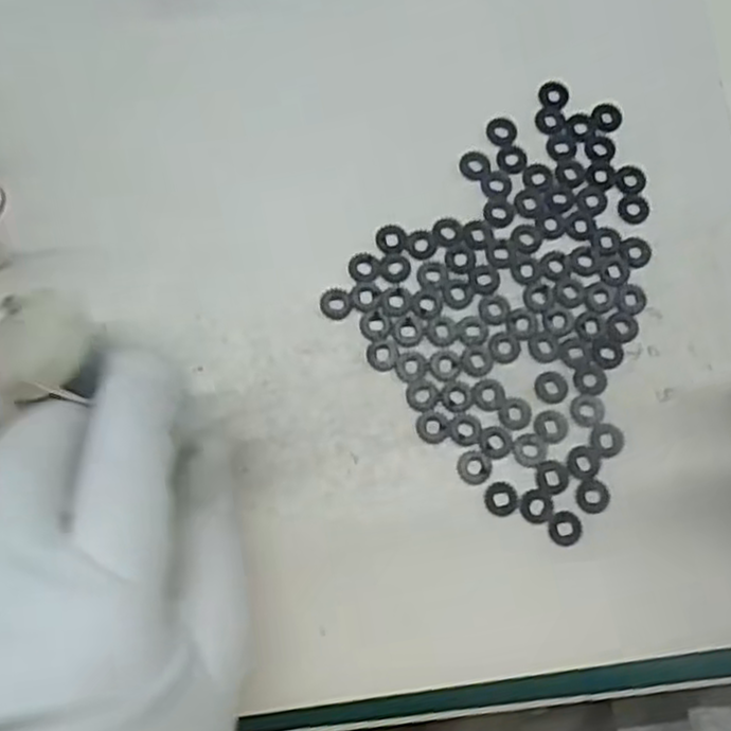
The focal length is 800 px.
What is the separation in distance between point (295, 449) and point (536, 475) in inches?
3.00

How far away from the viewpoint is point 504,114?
0.282 m

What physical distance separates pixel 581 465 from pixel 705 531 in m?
0.043

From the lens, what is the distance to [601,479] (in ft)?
0.825

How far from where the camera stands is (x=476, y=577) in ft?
0.805

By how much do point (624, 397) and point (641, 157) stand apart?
86 mm

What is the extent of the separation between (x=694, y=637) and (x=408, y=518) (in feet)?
0.304

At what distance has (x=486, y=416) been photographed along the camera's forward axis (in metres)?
0.256

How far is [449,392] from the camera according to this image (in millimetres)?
258

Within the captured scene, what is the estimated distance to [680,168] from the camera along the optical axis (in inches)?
11.00

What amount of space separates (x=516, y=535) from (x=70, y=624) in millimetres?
134

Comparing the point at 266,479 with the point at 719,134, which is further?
the point at 719,134

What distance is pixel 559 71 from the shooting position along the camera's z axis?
0.939ft

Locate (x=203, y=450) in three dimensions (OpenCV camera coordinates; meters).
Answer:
(-0.044, 0.023, 0.217)

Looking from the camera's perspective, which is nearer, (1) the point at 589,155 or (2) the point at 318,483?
(2) the point at 318,483

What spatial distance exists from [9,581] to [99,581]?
0.061 ft

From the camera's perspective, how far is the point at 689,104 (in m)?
0.285

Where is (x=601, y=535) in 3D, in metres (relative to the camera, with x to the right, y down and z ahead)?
(0.073, 0.052, 0.248)

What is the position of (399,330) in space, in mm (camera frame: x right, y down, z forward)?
(11, -12, 263)

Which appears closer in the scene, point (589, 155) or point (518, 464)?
point (518, 464)

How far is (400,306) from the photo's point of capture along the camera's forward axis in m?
0.265
